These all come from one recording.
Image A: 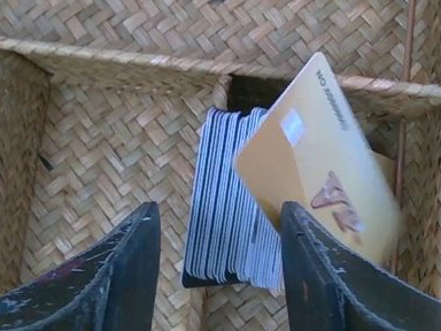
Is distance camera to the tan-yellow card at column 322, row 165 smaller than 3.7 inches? No
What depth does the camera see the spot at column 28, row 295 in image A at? It's 3.2 inches away.
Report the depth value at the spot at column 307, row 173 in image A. It's roughly 6.0 inches from the lens.
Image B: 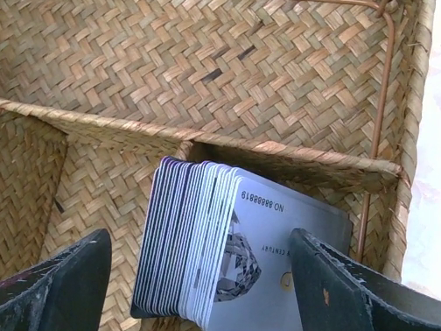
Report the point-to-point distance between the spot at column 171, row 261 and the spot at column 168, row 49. Somewhere around 5.3 inches.
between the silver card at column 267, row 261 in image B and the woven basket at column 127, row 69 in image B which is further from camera The more distant is the woven basket.
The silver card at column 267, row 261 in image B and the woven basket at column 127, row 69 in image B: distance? Approximately 5.6 inches.
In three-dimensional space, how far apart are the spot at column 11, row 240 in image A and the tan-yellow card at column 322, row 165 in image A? Straight line: 5.4 inches.
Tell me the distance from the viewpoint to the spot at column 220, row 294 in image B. Its depth is about 4.8 inches.
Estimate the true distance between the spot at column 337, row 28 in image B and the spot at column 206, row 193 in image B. ~5.2 inches
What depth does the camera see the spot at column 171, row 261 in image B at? Estimated at 5.1 inches.
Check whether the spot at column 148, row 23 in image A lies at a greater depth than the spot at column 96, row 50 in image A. Yes
